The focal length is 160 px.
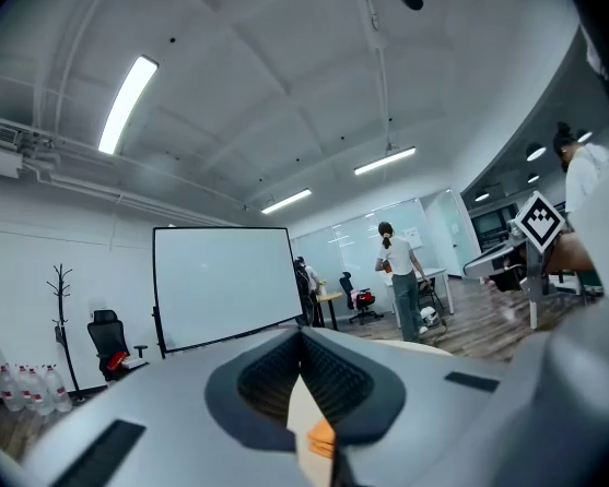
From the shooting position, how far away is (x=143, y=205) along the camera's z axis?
6.393ft

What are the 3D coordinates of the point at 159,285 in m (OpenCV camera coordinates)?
(-0.995, 0.288, 0.877)

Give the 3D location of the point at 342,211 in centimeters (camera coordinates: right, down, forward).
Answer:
(99.4, -83.7, 419.2)

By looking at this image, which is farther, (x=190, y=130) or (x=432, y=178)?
(x=432, y=178)

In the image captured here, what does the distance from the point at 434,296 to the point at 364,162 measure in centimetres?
349.9

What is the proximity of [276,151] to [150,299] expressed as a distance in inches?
142.65

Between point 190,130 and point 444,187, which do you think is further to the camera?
point 444,187

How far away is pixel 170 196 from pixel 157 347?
2861 mm

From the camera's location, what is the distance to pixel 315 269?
4284mm

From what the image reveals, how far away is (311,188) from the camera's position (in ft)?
15.18

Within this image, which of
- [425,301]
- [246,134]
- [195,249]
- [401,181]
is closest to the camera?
[195,249]

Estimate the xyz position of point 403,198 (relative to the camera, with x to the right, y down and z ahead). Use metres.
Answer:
(2.388, -1.091, 3.586)

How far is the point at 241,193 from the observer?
418.8 cm

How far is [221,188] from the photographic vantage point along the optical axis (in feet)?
12.15

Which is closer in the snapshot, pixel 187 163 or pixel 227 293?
pixel 227 293

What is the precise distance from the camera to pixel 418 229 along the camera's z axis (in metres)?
3.39

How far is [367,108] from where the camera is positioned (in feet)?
8.07

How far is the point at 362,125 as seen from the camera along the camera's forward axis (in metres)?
2.83

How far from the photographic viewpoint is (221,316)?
108.2 centimetres

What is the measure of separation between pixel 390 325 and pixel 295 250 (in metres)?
2.98

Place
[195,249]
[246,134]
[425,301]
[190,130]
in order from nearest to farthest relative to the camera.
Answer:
1. [195,249]
2. [190,130]
3. [246,134]
4. [425,301]

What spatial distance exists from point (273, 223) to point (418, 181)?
13.541 feet

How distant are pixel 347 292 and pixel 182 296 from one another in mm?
3199
